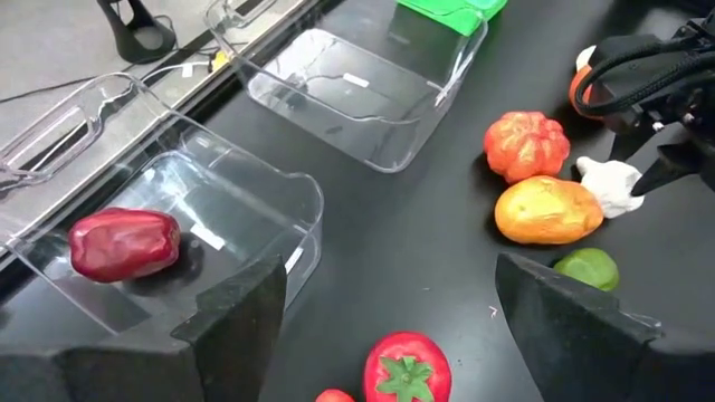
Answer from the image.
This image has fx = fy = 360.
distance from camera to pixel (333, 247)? 36.6 cm
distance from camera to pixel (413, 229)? 37.3 cm
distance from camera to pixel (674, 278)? 34.9 cm
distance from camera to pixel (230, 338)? 7.0 cm
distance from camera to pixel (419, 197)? 38.9 cm
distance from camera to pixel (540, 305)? 8.4 cm
